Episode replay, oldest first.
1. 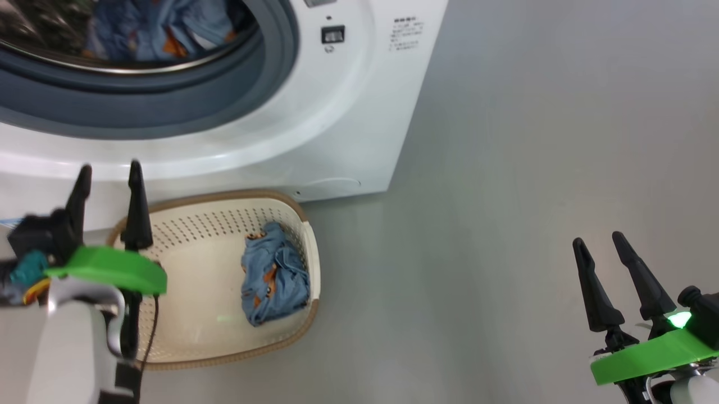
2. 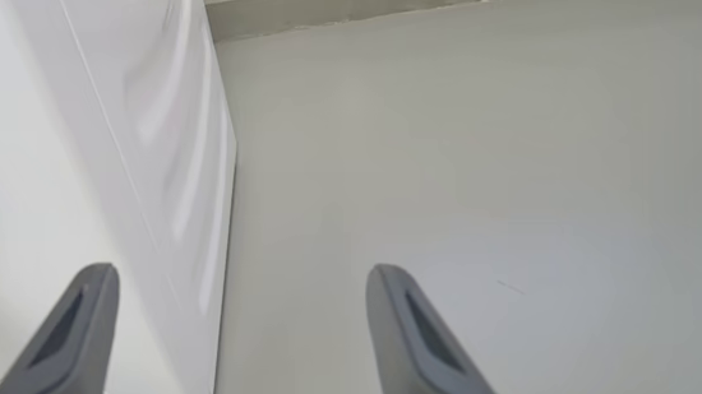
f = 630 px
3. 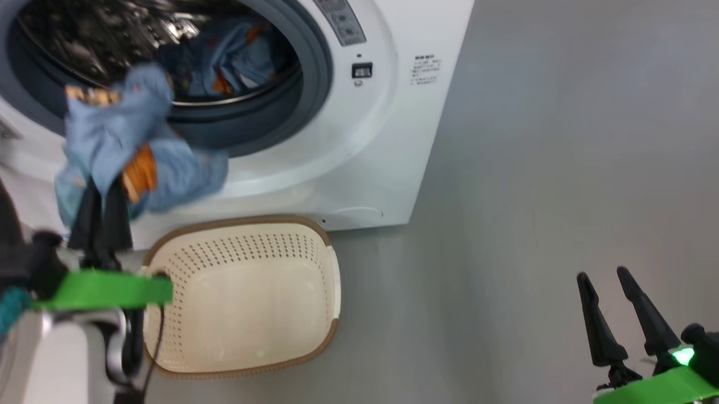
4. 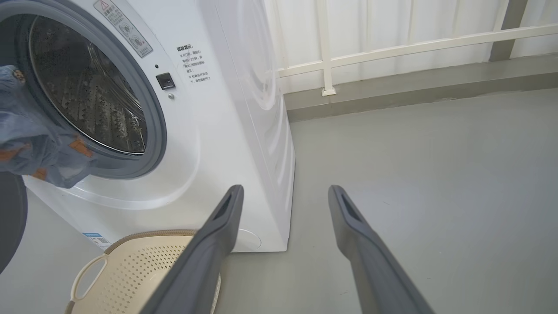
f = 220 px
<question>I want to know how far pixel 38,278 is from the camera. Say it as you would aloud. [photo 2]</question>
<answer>thirty-five centimetres</answer>
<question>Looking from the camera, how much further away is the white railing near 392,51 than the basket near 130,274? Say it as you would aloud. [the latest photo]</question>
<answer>forty-three centimetres</answer>
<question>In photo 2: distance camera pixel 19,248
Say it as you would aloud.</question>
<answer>thirty-three centimetres</answer>
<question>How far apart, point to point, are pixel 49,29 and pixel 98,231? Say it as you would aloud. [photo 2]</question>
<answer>twelve centimetres</answer>
